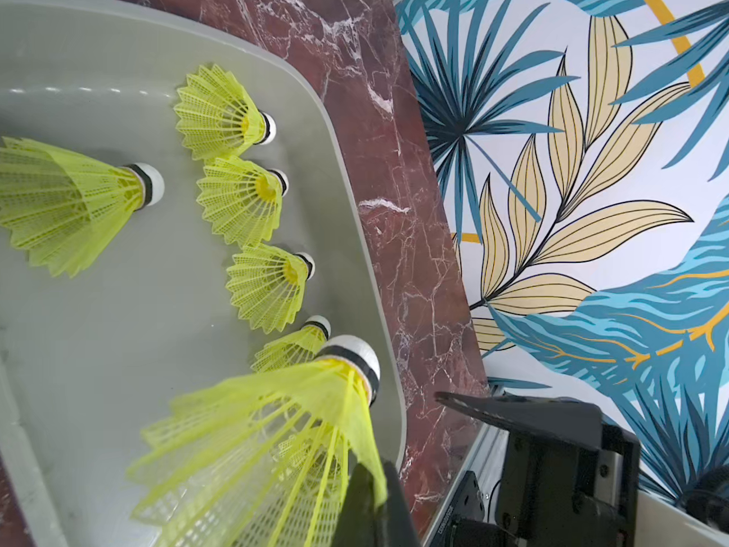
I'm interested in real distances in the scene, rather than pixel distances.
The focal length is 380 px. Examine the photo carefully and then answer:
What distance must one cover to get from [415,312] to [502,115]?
0.358 m

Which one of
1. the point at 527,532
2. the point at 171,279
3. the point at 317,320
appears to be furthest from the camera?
the point at 317,320

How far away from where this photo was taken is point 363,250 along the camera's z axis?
34.8 cm

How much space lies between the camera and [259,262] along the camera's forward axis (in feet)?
1.026

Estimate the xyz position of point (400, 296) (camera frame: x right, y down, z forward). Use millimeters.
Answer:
(48, 28, 504)

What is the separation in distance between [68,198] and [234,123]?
135 millimetres

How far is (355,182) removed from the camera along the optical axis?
0.465m

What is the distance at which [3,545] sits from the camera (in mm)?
187

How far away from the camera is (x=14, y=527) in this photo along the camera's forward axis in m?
0.191

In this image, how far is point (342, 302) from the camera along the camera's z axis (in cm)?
37.1

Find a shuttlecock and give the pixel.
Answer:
(278, 452)

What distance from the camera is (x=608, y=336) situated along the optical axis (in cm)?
62.1

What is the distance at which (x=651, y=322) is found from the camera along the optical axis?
58.1 cm

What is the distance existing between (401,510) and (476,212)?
66.7 centimetres

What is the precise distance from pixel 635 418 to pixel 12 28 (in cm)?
83.7

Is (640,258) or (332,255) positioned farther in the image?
(640,258)

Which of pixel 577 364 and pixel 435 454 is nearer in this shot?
pixel 435 454

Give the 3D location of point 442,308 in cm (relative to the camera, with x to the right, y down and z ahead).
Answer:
(12.5, 5.2, 60.0)
